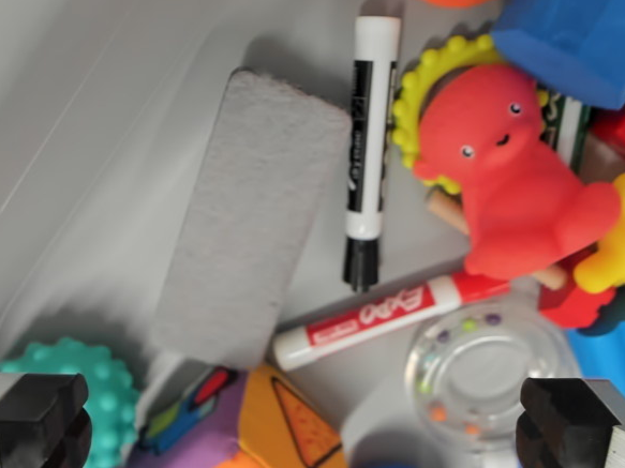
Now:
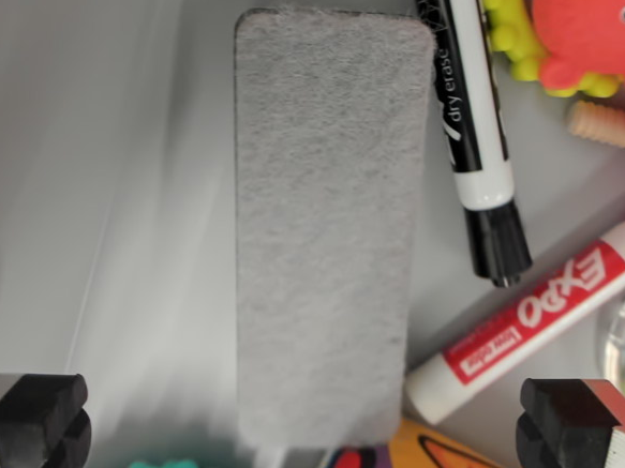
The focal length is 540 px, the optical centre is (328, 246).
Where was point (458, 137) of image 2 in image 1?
[353, 188]
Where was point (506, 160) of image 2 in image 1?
[379, 211]
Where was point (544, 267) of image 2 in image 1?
[387, 289]
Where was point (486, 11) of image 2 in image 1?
[392, 117]
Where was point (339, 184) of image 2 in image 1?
[267, 193]
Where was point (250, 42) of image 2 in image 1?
[237, 87]
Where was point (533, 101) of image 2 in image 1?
[410, 179]
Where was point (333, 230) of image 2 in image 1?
[254, 220]
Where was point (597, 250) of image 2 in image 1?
[421, 287]
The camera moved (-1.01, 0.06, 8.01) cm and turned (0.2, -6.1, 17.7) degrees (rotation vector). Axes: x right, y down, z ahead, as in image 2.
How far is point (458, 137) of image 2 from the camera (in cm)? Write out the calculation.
In image 1: (353, 188)
Lens distortion: small
Corrected for the turn = (353, 188) rotated by (-0.2, 6.1, -17.7) degrees = (391, 176)
Parallax in x = 391 - 458 = -67 px
Pixels from centre = 391 - 328 = 63 px
Depth = (focal length * move right - pixels from centre * move ahead) / parallax = (540 * (-1.01) - 63 * 8.01) / (-67) = (-545.4 - 504.63) / (-67) = -1050.03 / (-67) = 15.7 cm
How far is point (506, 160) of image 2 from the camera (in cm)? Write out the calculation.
In image 1: (379, 211)
Lens distortion: small
Corrected for the turn = (379, 211) rotated by (-0.2, 6.1, -17.7) degrees = (424, 189)
Parallax in x = 424 - 506 = -82 px
Pixels from centre = 424 - 328 = 96 px
Depth = (focal length * move right - pixels from centre * move ahead) / parallax = (540 * (-1.01) - 96 * 8.01) / (-82) = (-545.4 - 768.96) / (-82) = -1314.36 / (-82) = 16.0 cm
